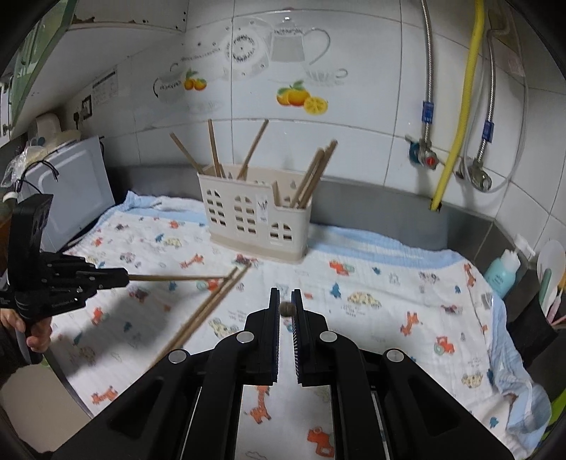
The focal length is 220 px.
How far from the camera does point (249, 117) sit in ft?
1.299

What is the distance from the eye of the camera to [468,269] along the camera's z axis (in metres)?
0.315

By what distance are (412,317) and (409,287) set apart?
6.6 centimetres

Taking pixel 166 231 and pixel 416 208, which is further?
pixel 166 231

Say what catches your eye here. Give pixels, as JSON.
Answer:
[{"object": "microwave", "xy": [71, 188]}, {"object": "blue bottle", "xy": [502, 271]}]

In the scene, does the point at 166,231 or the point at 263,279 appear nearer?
the point at 263,279

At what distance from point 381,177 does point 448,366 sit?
1.200 ft

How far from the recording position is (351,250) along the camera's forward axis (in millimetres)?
414

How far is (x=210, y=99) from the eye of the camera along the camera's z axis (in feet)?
1.266

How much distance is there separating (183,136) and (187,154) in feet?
0.630

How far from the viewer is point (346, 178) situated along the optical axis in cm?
42.2

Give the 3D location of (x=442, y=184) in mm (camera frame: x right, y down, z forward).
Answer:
(326, -116, 346)

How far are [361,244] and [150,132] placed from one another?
607 millimetres

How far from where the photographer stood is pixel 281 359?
0.789ft

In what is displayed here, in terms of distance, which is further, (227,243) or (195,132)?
(195,132)

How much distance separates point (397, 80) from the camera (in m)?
0.275

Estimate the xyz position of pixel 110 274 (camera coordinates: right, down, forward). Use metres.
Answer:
(-0.194, 0.038, 0.189)

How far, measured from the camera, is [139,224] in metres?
0.475
